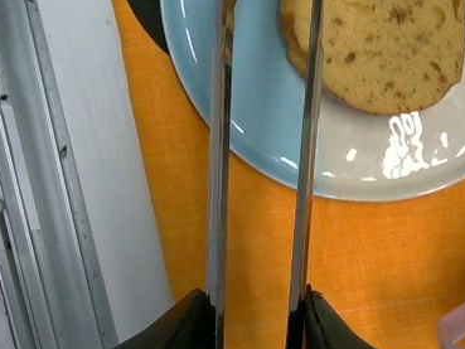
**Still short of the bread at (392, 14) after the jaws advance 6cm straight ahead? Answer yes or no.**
Yes.

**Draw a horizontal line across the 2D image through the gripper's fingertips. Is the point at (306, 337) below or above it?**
Below.

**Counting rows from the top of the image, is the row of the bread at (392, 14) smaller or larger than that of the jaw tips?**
Smaller.

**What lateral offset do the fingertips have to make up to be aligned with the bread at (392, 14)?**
0.058m right.

